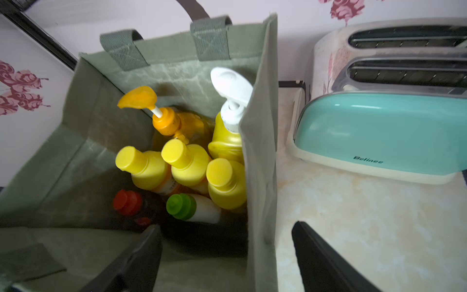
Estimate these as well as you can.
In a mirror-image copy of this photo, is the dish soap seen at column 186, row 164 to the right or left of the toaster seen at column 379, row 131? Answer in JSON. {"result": "right"}
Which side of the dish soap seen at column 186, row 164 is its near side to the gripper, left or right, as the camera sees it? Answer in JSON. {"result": "right"}
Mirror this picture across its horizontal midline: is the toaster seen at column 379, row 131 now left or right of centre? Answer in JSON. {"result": "right"}
